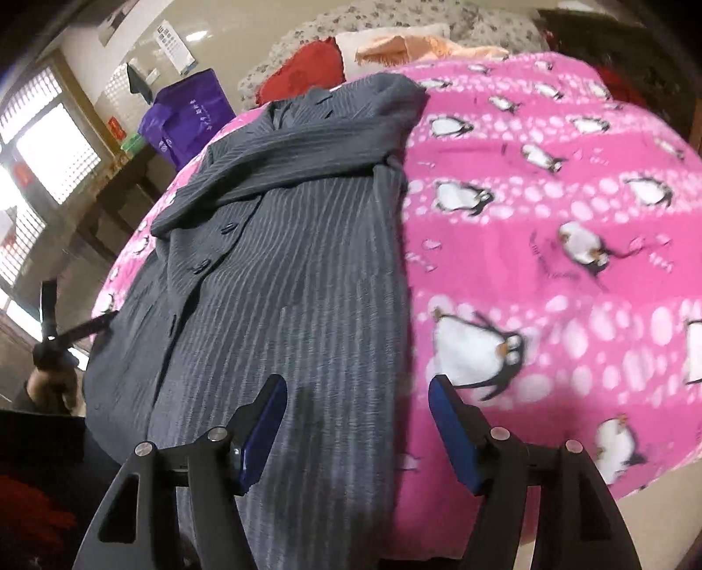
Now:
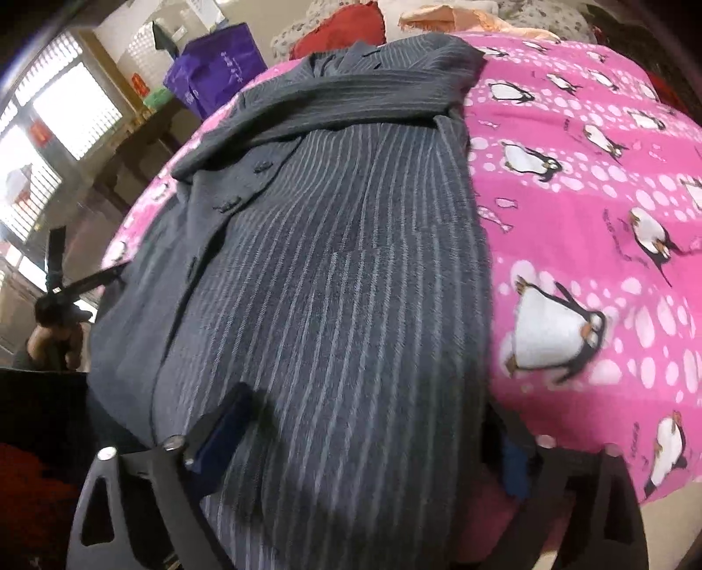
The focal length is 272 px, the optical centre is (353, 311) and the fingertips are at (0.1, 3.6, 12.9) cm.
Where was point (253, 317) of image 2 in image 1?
[221, 364]
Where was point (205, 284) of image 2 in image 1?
[185, 338]
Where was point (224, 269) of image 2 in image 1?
[199, 325]
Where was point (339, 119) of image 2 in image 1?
[292, 177]
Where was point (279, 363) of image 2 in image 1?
[241, 399]
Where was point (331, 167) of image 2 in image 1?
[284, 227]
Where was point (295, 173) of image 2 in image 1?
[255, 234]
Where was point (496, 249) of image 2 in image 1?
[418, 289]
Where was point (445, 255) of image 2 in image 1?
[366, 304]
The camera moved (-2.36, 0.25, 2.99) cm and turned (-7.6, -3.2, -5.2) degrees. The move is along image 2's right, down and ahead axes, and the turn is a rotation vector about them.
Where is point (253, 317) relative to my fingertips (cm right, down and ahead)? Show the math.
Match in image 1: (221, 364)
Lens distortion: too large to triangulate
Depth ≈ 12.9 cm
Right of the camera ≈ -5.0 cm
Down from the camera ≈ 0.3 cm
Offset = (right, down, depth) − fingertips = (-5.0, 0.3, 12.9) − (0.1, 3.6, 12.9) = (-5.1, -3.3, 0.0) cm
Would closing now pinch that exact spot? no
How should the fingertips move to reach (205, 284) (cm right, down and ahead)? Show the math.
Match in image 1: (185, 338)
Lens distortion: too large to triangulate
Depth ≈ 15.6 cm
Right of the camera ≈ -9.5 cm
Down from the camera ≈ -1.7 cm
Offset = (right, down, depth) − fingertips = (-9.5, -1.7, 15.6) − (0.1, 3.6, 12.9) = (-9.6, -5.3, 2.7) cm
Would closing now pinch that exact spot? no
